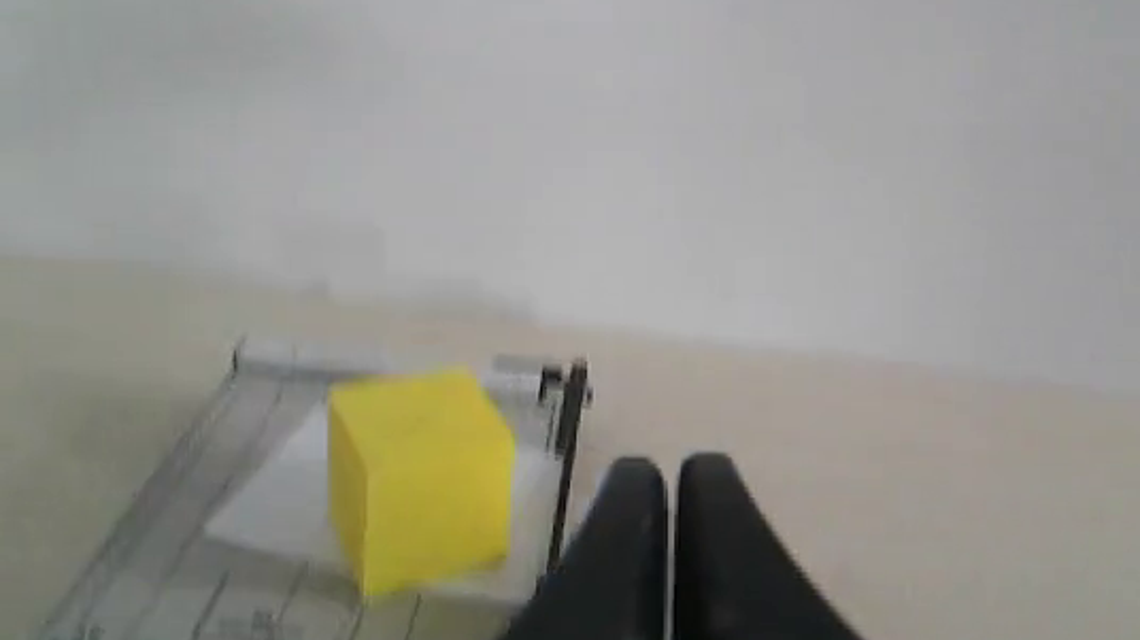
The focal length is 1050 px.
The yellow cube is approximately 8.0 cm in width.
The estimated depth of the paper located at [271, 515] from the camera is 46.7 cm.
The straight-line distance between the yellow cube located at [422, 447] and the paper located at [271, 515] is 9.9 cm.
In camera coordinates, the yellow cube has a depth of 41.9 cm.
